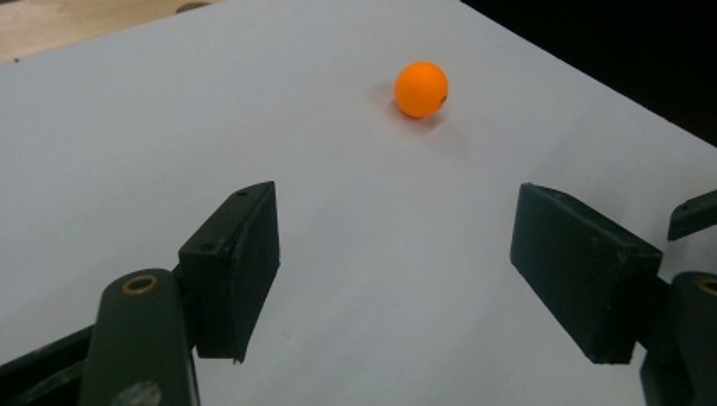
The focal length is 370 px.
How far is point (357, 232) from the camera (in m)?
0.22
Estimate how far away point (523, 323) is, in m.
0.21
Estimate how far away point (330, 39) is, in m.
0.33
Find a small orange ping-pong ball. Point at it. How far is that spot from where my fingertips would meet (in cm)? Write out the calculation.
Where the fingertips would meet: at (391, 209), depth ≈ 11.2 cm
Small orange ping-pong ball: at (421, 80), depth ≈ 26.3 cm
Ahead = object depth − fingertip depth = 26.3 − 11.2 = 15.1 cm
Right of the fingertips ≈ 3.6 cm
Down from the fingertips ≈ -9.0 cm
Straight-line distance = √(ahead² + right² + down²) = √(15.1² + 3.6² + (-9.0)²) = 17.9 cm
